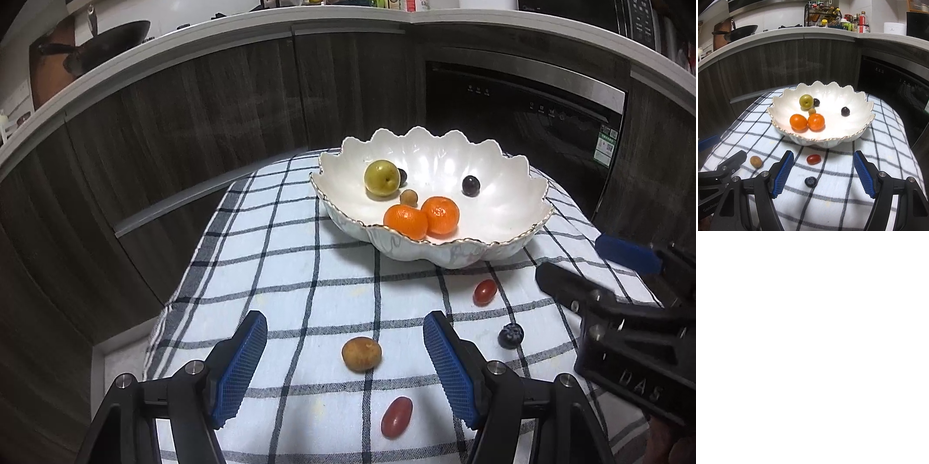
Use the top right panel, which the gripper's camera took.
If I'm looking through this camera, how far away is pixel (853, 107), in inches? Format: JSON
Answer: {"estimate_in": 13.1}
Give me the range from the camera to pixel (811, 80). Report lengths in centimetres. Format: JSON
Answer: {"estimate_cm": 74.0}
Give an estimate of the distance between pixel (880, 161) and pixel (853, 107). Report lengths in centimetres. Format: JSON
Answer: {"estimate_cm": 19.0}
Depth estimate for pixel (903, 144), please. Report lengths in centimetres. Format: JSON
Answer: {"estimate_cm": 21.6}
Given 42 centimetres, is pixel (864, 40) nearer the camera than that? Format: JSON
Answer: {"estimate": false}
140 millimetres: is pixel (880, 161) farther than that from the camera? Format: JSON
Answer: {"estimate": true}
